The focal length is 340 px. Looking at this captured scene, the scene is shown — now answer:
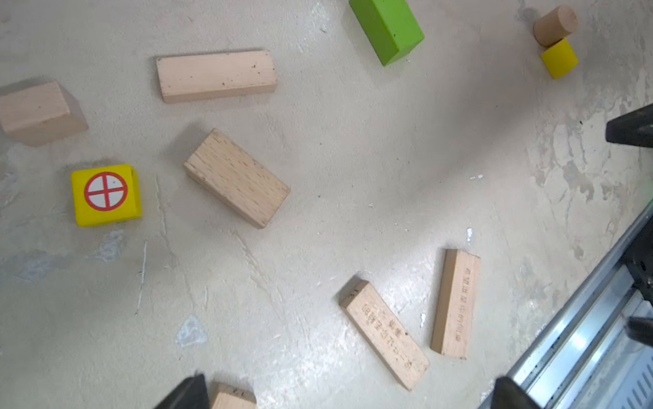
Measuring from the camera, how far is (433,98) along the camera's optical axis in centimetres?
29.5

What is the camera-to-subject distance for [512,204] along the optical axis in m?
0.312

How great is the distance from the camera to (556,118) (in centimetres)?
34.0

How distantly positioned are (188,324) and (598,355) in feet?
1.223

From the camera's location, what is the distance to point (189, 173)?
0.209 metres

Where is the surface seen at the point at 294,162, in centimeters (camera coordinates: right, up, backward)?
(-2.3, 3.0, -25.4)

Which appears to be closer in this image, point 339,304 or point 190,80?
point 190,80

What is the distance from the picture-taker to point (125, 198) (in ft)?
0.671

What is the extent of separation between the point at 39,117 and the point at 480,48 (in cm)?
34.7

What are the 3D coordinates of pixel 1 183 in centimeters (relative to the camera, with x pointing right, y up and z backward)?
(-18.4, 1.2, -20.5)

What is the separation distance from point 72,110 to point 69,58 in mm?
44

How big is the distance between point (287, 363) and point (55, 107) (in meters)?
0.198

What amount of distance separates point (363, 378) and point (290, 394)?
0.177ft

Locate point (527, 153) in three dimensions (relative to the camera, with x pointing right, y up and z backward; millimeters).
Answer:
(203, 48, -323)

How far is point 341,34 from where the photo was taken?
0.274 meters

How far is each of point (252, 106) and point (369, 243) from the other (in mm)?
131

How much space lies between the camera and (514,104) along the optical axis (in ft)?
1.062

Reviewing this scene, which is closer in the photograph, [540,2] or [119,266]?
[119,266]

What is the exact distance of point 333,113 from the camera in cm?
26.6

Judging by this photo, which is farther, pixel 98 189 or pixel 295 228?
pixel 295 228

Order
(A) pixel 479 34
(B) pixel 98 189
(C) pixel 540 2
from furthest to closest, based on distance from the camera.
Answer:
1. (C) pixel 540 2
2. (A) pixel 479 34
3. (B) pixel 98 189

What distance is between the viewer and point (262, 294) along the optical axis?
242 millimetres

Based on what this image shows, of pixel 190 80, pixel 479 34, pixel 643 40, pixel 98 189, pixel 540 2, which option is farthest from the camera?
pixel 643 40
